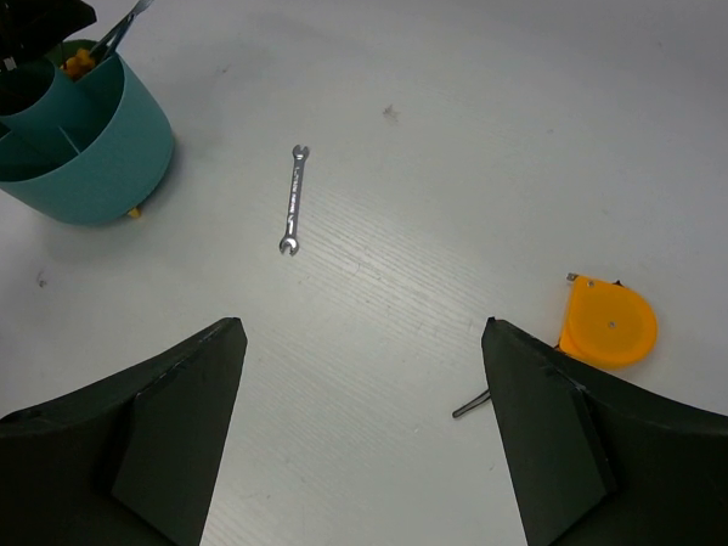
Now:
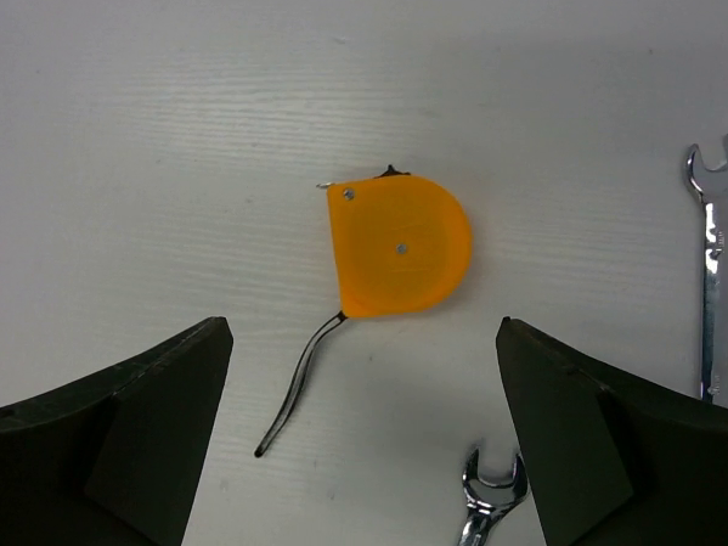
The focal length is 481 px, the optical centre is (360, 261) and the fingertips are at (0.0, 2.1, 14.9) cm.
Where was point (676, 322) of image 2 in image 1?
out of view
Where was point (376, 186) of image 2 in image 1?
[608, 286]
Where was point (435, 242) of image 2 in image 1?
[634, 330]
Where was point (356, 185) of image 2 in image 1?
[596, 281]
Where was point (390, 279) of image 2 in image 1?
[599, 338]
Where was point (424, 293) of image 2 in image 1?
[617, 354]
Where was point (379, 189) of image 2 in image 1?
[610, 288]
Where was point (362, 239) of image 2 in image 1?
[590, 310]
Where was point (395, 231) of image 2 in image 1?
[612, 314]
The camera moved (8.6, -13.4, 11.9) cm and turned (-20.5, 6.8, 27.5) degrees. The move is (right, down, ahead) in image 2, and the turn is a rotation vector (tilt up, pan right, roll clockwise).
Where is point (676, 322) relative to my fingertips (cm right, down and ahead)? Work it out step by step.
Same point in image 1: out of view, so can't triangulate
Estimated depth: about 19.4 cm
Right of the camera: about 12.9 cm
Down from the camera: about 2.5 cm
From the fingertips = (right, down, depth) - fingertips = (12.9, 2.5, 19.4) - (0.0, 2.1, 14.9) = (12.9, 0.4, 4.5) cm
Between the fingers? no
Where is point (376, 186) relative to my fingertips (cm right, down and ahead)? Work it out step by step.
Same point in image 1: (608, 286)
Lens distortion: small
With the camera's turn undone = (608, 286) rotated by (20.5, -6.8, -27.5) degrees = (501, 7)
Parallax in y = 7 - 186 = -179 px
Pixels from centre = 7 - 261 = -254 px
Depth = (focal length * move down - pixels from centre * move ahead) / parallax = (481 * (-13.4) - (-254) * 11.9) / (-179) = (-6445.4 - (-3022.6)) / (-179) = -3422.8 / (-179) = 19.1 cm
Right of the camera = (x - centre x) * depth / focal length = (376 - 360) * 19.1 / 481 = 0.6 cm
Down from the camera = (y - centre y) * depth / focal length = (186 - 261) * 19.1 / 481 = -3.0 cm
From the fingertips = (right, down, depth) - fingertips = (0.6, -3.0, 19.1) - (0.0, 2.1, 14.9) = (0.6, -5.1, 4.2) cm
Between the fingers? no
